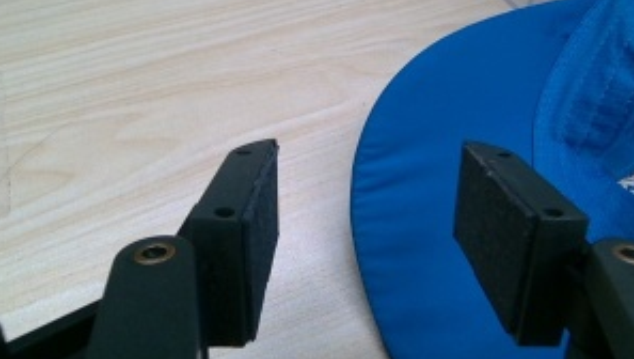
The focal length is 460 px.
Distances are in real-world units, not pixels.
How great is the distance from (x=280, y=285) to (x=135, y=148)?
0.084 m

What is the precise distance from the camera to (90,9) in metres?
0.242

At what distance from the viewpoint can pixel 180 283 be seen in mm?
67

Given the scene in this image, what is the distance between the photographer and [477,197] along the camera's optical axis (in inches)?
3.70

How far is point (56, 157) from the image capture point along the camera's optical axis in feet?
0.609

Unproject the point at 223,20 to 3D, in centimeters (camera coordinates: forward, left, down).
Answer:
(23.4, 4.7, -8.0)

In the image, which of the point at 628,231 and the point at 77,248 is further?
the point at 77,248

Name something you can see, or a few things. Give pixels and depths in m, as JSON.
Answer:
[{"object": "blue brim", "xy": [440, 189], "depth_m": 0.148}]

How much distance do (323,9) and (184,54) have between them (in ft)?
0.240

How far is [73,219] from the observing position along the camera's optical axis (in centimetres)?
16.9

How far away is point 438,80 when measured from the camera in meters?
0.150

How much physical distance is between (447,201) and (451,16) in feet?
0.409

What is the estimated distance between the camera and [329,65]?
0.212 metres

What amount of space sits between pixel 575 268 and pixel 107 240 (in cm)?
14.6

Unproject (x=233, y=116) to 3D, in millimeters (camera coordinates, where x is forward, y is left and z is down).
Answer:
(195, 35, -26)

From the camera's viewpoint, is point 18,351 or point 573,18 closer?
point 18,351

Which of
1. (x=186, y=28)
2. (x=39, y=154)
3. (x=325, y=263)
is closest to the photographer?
(x=325, y=263)

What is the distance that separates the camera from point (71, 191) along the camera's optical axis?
17.6 cm
